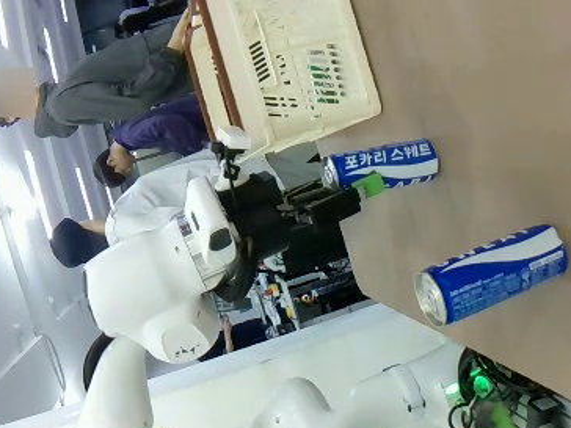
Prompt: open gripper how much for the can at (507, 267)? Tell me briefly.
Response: Probably around 5.0 centimetres.

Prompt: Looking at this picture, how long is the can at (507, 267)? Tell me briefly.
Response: About 14.0 centimetres, I think.

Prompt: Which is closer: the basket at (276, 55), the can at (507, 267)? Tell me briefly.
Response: I'd say the can.

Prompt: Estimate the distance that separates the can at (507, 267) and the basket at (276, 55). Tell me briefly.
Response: The distance is about 43.8 centimetres.

